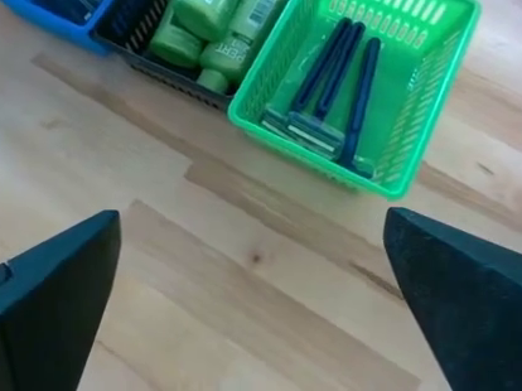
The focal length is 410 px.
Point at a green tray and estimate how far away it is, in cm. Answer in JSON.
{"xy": [417, 14], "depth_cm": 29.2}
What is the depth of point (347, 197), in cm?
28.8
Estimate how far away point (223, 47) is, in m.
0.291
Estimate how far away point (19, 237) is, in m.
0.282
